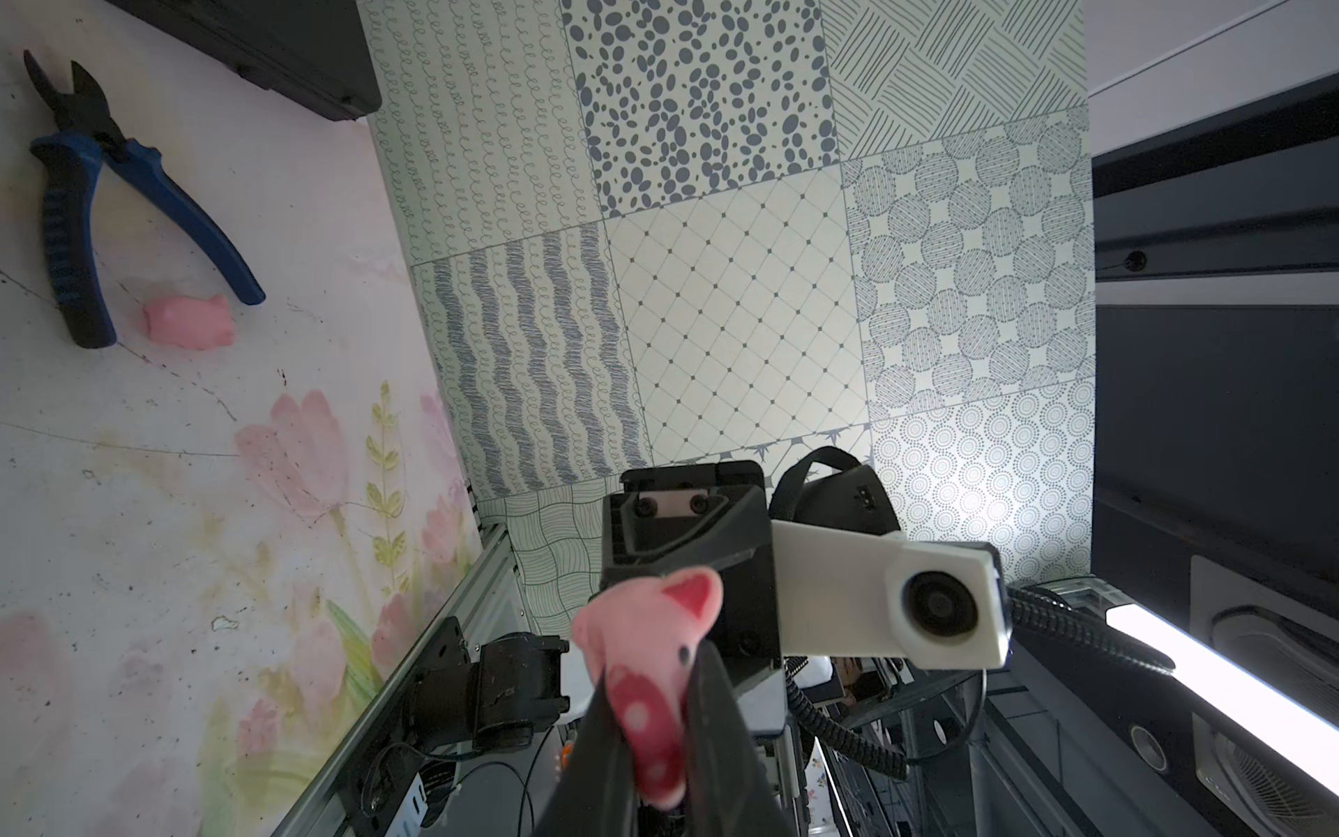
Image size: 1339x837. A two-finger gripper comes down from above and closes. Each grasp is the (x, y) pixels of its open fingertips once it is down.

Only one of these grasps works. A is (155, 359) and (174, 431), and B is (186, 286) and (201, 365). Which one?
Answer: B

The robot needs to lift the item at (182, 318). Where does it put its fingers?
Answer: [[166, 283], [186, 365]]

